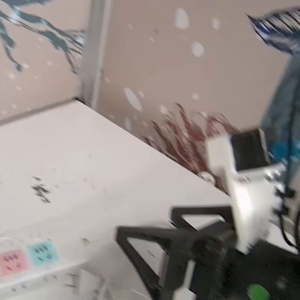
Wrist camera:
Query: How far off is point column 83, row 122 from whoever took this picture?
Result: 76.5 cm
Query: What's the camera depth reading for point column 215, row 140?
Result: 29.8 cm
Query: Report the depth value at point column 22, row 299.
Result: 37.5 cm
Query: Could you work out the distance between point column 83, row 122 and point column 260, row 121?
Result: 35.6 cm
Query: Looking at this photo, what's the depth of point column 174, row 199?
Result: 61.6 cm
